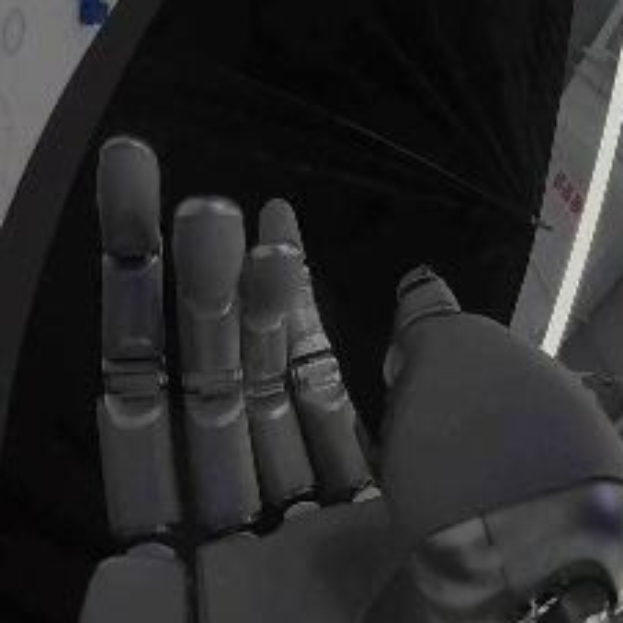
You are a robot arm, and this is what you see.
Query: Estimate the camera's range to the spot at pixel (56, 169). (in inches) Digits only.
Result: 11.9
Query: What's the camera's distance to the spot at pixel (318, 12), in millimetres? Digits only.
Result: 690
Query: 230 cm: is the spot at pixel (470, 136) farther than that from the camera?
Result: no
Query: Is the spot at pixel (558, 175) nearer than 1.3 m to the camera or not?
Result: no
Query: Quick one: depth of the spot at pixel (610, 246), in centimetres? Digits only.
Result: 168.7
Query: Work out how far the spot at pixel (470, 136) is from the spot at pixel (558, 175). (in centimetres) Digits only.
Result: 165.0
